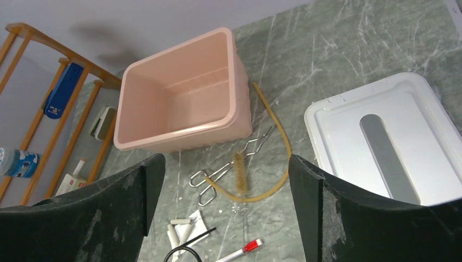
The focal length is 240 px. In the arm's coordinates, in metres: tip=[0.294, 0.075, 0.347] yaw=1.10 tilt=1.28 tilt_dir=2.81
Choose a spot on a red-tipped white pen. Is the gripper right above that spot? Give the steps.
Red-tipped white pen: at (257, 242)
Going straight down, the gripper lands at: (309, 202)
Gap right in the picture ~ -0.101 m
Gap up in the picture ~ -0.069 m
Picture right, in the arm's axes = (cos(yaw), sin(yaw)) = (cos(1.10), sin(1.10)) = (0.454, 0.891)
Picture up, in the arm's axes = (-sin(yaw), cos(yaw)) = (-0.891, 0.454)
Move = gap right * picture right + gap up * picture up = -0.101 * (0.454, 0.891) + (-0.069) * (-0.891, 0.454) = (0.016, -0.121) m
New position = tip + move = (0.294, 0.075) + (0.016, -0.121) = (0.310, -0.046) m
Distance to move = sqrt(0.016**2 + (-0.121)**2) = 0.122 m
Lined up (within 0.02 m)? 0.122 >= 0.02, so no
